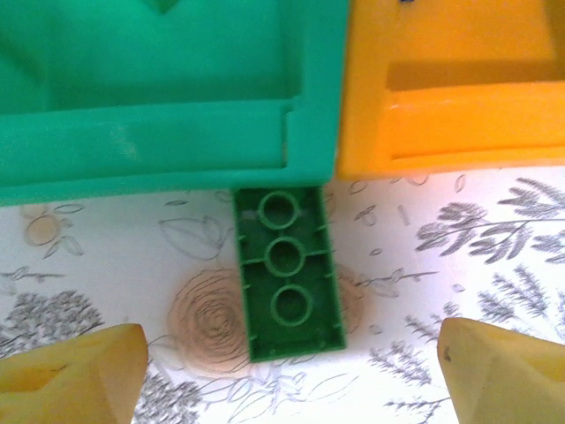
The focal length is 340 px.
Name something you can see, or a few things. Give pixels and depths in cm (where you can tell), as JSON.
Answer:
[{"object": "green bin", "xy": [150, 150], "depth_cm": 10.1}, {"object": "green lego", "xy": [289, 274]}]

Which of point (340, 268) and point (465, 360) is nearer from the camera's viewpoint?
point (465, 360)

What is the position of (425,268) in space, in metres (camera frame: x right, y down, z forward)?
(0.056, 0.023, 0.138)

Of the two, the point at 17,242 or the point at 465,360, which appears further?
the point at 17,242

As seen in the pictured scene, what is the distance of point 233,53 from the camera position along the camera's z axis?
0.15m

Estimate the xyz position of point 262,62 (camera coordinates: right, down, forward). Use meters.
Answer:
(-0.010, -0.064, 0.146)

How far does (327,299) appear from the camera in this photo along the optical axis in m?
0.12

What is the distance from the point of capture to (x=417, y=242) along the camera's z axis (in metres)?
0.14

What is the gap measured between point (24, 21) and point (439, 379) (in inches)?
8.23

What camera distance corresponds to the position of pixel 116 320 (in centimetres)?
12.9

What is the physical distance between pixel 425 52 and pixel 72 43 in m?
0.15

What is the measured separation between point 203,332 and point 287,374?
3.5 centimetres

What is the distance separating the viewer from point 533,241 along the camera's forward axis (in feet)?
0.46

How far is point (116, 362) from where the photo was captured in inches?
3.14

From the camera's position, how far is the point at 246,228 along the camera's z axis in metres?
0.12

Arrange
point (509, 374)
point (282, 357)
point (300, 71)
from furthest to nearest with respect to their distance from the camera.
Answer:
point (282, 357) > point (300, 71) > point (509, 374)

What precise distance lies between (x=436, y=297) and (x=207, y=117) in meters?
0.11

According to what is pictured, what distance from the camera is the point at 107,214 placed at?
13.5 centimetres
